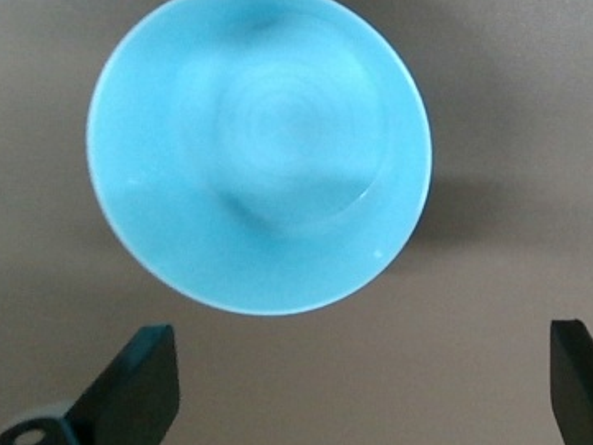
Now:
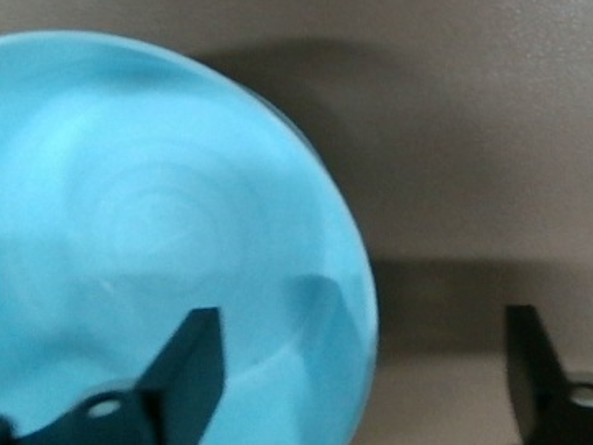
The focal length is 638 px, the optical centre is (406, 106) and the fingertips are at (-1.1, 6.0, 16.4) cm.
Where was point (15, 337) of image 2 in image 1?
[190, 193]
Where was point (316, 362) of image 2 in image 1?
[383, 202]
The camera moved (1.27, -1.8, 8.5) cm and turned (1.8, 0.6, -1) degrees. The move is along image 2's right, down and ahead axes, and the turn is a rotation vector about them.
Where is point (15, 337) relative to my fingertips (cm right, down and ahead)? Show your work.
In image 1: (190, 193)
Lens distortion: small
With the camera's turn undone = (190, 193) rotated by (-1.8, -0.6, 1) degrees = (180, 210)
Disparity in x = 180 − 15 = 165 px
Pixels from centre = 180 − 406 = -226 px
Depth = (focal length × move right − pixels from centre × move ahead) / disparity = (638 × 1.27 − (-226) × 8.5) / 165 = (810.26 − (-1921)) / 165 = 2731.26 / 165 = 16.6 cm
Right of the camera ≈ -10.3 cm
Down from the camera ≈ 6.1 cm
Offset = (right, down, depth) − fingertips = (-10.3, 6.1, 16.6) − (-1.1, 6.0, 16.4) = (-9.2, 0.1, 0.2) cm
If I closed now, would that point be between the fingertips? no
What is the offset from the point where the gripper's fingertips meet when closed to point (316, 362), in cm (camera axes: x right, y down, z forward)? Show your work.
In image 1: (383, 202)
Lens distortion: small
With the camera's turn undone = (383, 202) rotated by (-1.8, -0.6, 1) degrees = (374, 222)
Disparity in y = 222 − 362 = -140 px
Pixels from centre = 222 − 106 = 116 px
Depth = (focal length × move down − pixels from centre × move ahead) / disparity = (638 × (-1.8) − 116 × 8.5) / (-140) = (-1148.4 − 986) / (-140) = -2134.4 / (-140) = 15.2 cm
Right of the camera = (x − centre x) × depth / focal length = (316 − 406) × 15.2 / 638 = -2.1 cm
Down from the camera = (y − centre y) × depth / focal length = (362 − 106) × 15.2 / 638 = 6.1 cm
Offset = (right, down, depth) − fingertips = (-2.1, 6.1, 15.2) − (-1.1, 6.0, 16.4) = (-1.0, 0.1, -1.2) cm
If I closed now, would that point be between the fingertips? yes
